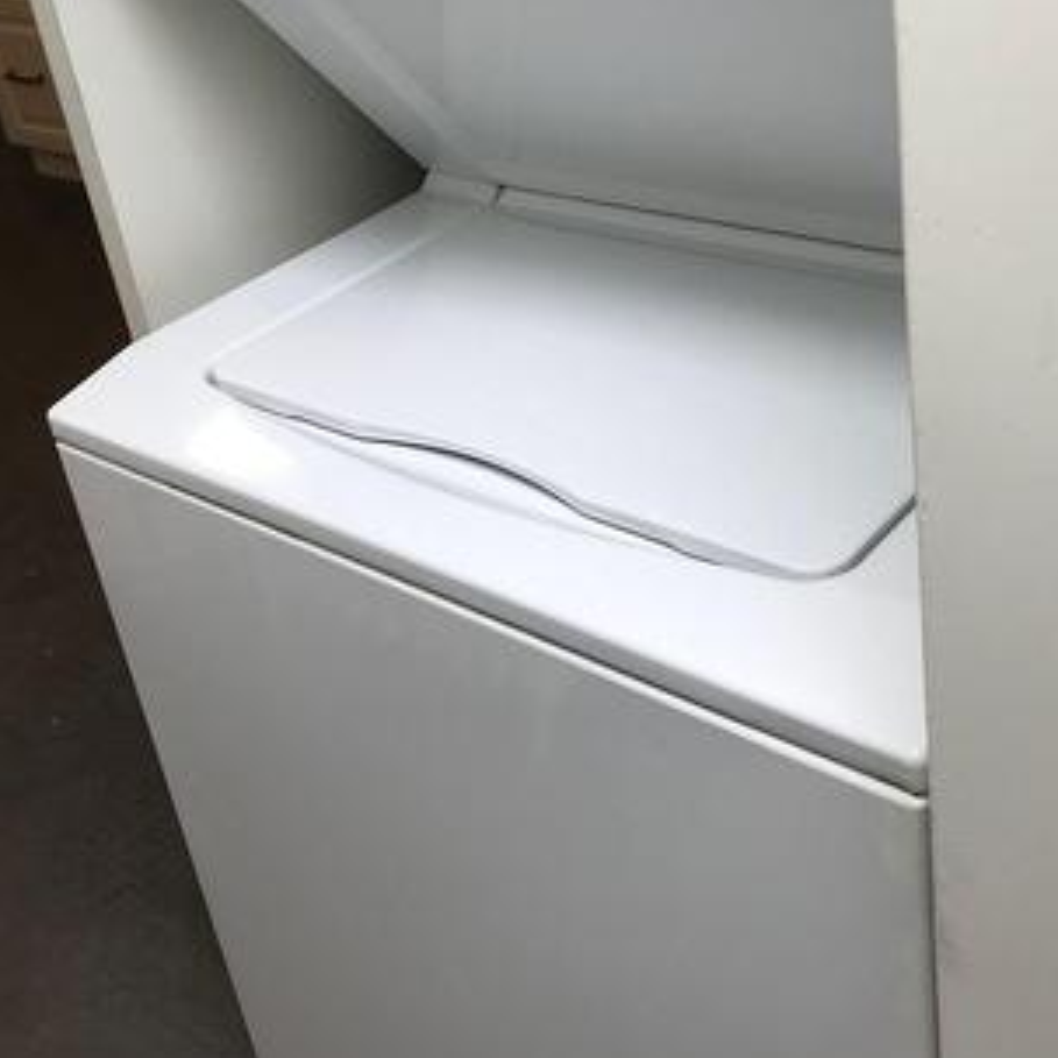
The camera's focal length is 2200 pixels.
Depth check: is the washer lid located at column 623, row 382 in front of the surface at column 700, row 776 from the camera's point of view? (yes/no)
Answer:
no
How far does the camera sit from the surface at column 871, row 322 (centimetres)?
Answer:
about 155.1cm
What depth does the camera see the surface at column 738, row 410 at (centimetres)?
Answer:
about 147.9cm
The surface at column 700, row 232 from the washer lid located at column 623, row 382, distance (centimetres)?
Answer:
about 21.5cm
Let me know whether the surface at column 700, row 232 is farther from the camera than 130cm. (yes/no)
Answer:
yes
